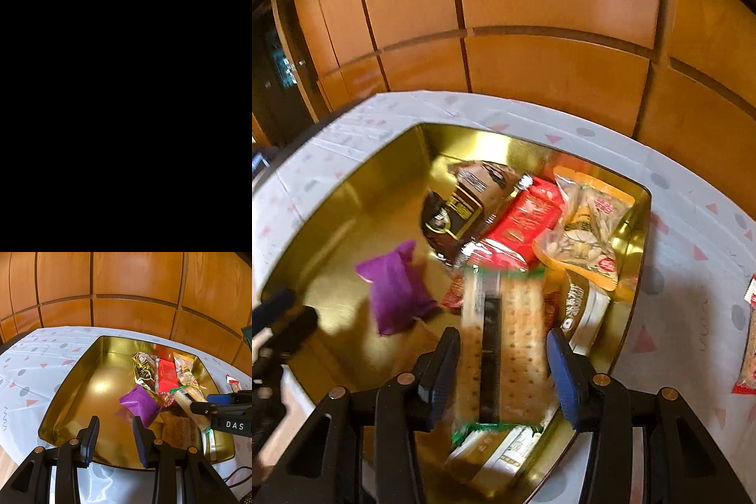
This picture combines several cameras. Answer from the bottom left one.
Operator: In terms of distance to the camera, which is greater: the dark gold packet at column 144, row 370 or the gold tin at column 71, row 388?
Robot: dark gold packet
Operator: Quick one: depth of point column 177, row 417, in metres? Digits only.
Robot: 0.169
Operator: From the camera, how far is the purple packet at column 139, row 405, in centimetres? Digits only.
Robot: 17.1
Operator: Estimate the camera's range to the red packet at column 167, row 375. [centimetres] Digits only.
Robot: 25.6
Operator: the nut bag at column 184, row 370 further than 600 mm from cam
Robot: No.
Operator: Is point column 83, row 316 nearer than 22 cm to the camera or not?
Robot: No.
